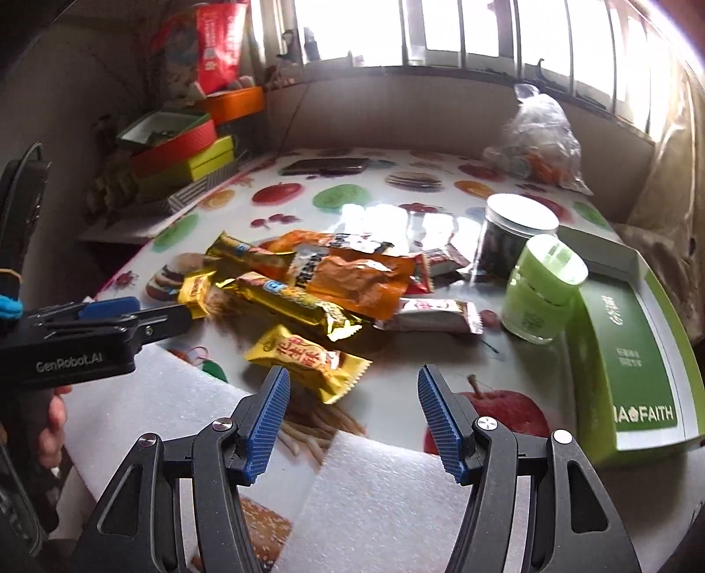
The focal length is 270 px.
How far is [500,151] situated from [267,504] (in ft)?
2.071

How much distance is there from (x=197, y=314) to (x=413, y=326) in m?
0.178

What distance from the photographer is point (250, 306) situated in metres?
0.225

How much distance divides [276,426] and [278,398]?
0.038 feet

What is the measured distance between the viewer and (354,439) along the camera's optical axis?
0.444 feet

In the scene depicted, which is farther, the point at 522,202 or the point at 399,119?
the point at 399,119

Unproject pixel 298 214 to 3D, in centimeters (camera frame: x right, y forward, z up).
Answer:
(-7.0, 34.2, 11.3)

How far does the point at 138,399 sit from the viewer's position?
0.154 metres

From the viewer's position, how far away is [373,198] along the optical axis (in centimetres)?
35.8

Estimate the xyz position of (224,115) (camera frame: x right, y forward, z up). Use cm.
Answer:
(-30.6, 49.2, 44.7)

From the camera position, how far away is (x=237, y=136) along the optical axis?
57.6cm

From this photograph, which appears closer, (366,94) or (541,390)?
(541,390)

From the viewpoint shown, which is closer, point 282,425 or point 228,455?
point 228,455

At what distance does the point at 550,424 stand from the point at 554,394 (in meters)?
0.023

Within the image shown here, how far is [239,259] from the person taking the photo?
0.250 m

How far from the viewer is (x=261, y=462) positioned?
0.073 m

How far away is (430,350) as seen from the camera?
178 millimetres
